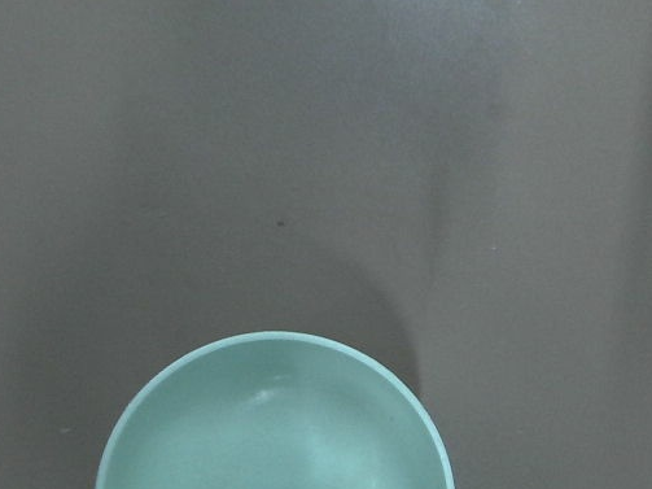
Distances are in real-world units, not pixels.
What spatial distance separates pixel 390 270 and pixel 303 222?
0.046 meters

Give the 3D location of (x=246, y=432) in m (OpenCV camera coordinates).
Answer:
(-0.037, 0.087, 0.275)

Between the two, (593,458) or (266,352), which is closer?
(266,352)

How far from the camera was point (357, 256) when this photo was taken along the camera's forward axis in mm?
276

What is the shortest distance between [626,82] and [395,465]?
0.665ft

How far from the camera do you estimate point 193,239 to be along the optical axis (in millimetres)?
277

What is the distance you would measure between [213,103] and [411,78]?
0.298 ft

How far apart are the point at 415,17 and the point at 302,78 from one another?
0.058m

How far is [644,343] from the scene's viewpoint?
27.6 centimetres

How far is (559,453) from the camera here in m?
0.277

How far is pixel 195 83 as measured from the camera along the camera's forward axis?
27.6cm

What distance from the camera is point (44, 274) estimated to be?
0.910 ft

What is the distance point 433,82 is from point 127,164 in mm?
144

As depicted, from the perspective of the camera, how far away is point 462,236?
0.905 feet

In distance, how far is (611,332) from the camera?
0.276 m

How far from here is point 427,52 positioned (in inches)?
10.81

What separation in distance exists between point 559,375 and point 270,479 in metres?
0.143

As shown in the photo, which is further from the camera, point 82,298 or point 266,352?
point 82,298

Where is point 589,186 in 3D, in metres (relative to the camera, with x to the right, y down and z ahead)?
(0.121, -0.027, 0.275)

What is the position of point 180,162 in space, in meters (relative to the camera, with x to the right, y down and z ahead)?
(-0.066, -0.037, 0.276)
